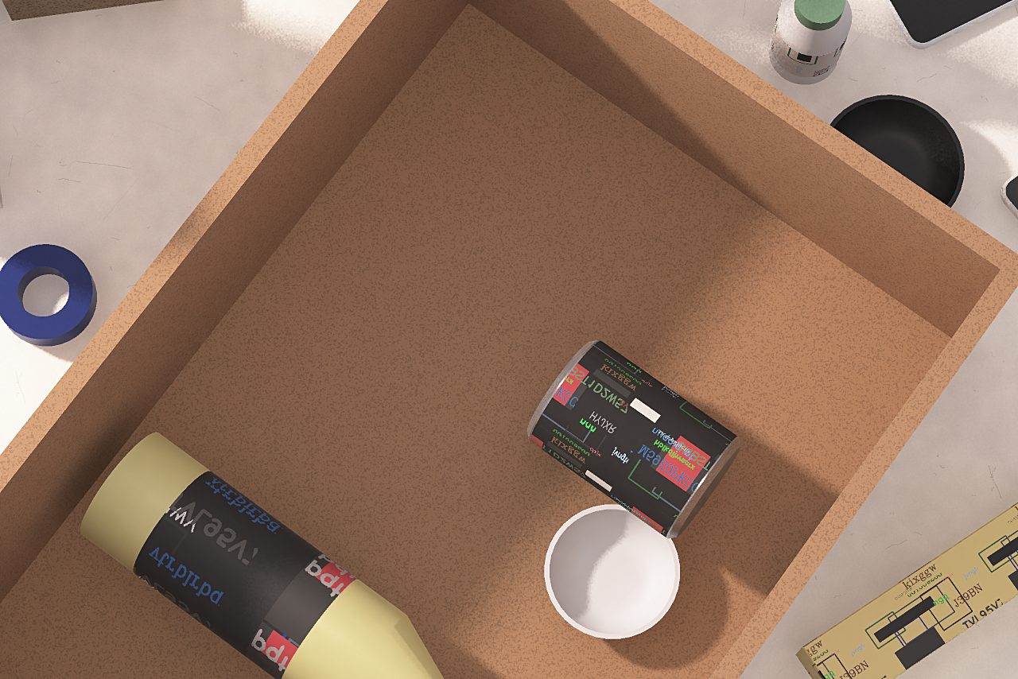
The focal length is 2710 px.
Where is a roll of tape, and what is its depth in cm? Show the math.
Location: (56, 323)
Edges: (48, 244), (48, 345)
Apparent span = 345 − 244 = 101 px
Real span ≈ 6.4 cm
Distance = focal length × real span ÷ apparent span = 2710 × 6.4 ÷ 101 = 171.7 cm
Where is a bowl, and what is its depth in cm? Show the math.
Location: (611, 572)
Edges: (554, 537), (666, 611)
Apparent span = √((666 − 554)² + (611 − 537)²) = 134 px
Real span ≈ 8.1 cm
Distance = focal length × real span ÷ apparent span = 2710 × 8.1 ÷ 134 = 163.8 cm
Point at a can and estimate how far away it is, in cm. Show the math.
Location: (633, 438)
Edges: (553, 383), (711, 493)
Apparent span = √((711 − 553)² + (493 − 383)²) = 193 px
Real span ≈ 11.3 cm
Distance = focal length × real span ÷ apparent span = 2710 × 11.3 ÷ 193 = 158.7 cm
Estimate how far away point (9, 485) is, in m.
1.496
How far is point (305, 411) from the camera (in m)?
1.671
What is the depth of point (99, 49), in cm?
172.8
